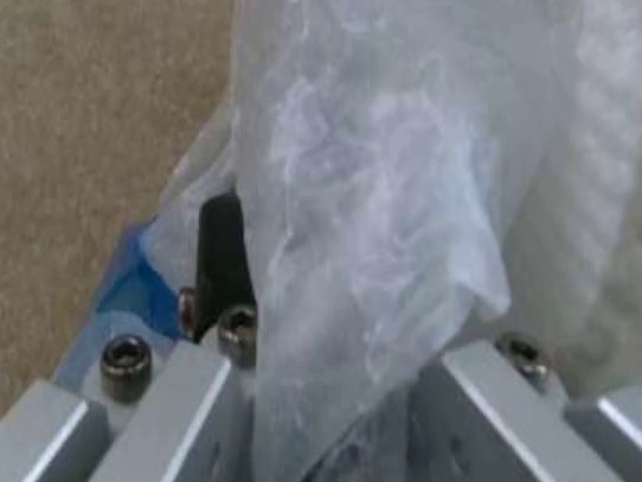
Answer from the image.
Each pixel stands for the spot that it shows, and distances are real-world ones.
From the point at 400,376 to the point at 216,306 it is 37 mm.
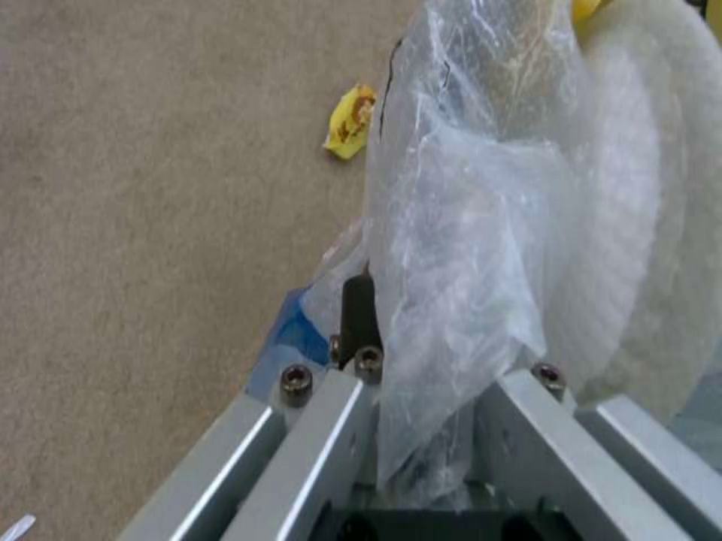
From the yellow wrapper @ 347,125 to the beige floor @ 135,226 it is 243 mm.
